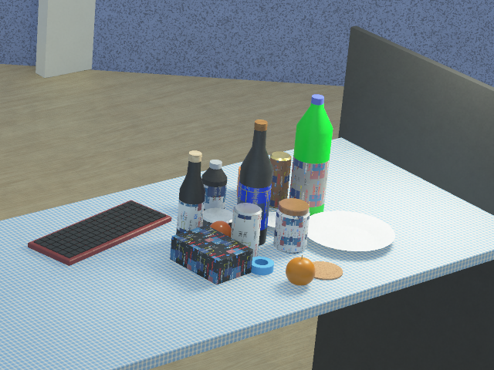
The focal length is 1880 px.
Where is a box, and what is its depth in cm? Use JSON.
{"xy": [211, 254], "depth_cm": 422.8}
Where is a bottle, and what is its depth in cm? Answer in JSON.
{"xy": [257, 176], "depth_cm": 435.3}
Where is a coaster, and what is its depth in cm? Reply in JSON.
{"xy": [327, 270], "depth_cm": 433.0}
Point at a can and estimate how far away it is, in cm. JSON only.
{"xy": [279, 177], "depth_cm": 459.7}
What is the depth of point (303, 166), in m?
4.523
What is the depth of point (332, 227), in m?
4.550
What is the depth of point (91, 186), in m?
6.630
